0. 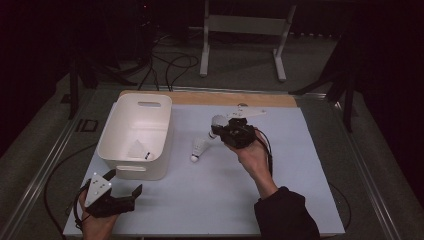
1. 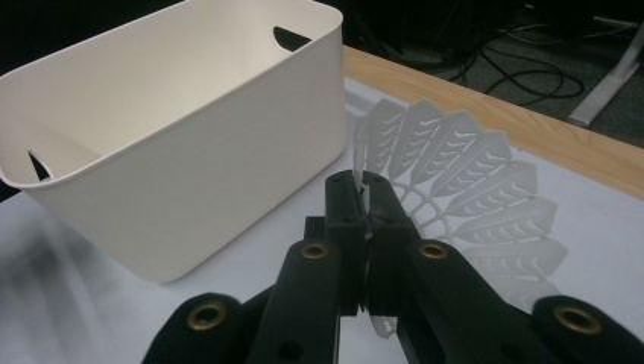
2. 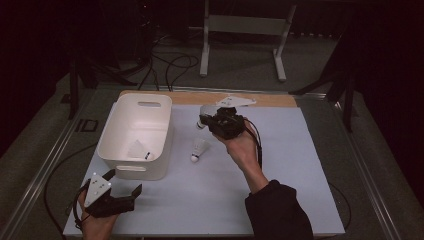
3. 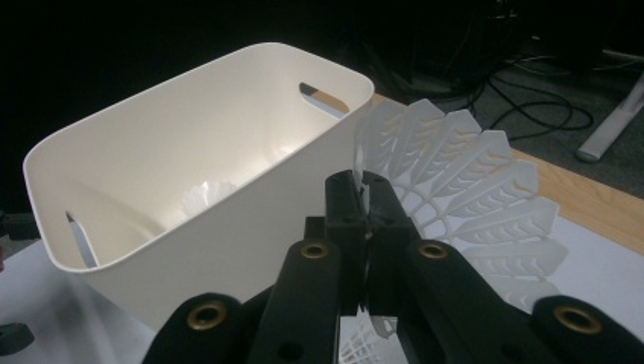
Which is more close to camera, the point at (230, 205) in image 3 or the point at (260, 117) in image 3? point at (230, 205) in image 3
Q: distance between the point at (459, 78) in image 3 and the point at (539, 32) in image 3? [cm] 70.3
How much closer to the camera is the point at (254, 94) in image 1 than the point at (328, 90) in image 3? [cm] 11.0
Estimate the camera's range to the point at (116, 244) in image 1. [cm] 22.4
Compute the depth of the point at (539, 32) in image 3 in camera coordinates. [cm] 181.8
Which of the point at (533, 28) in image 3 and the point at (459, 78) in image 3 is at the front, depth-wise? point at (459, 78) in image 3
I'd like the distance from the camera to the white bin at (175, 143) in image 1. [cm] 20.4
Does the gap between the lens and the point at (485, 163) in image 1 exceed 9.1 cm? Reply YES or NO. YES
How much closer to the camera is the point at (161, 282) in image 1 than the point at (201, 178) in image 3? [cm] 12.1
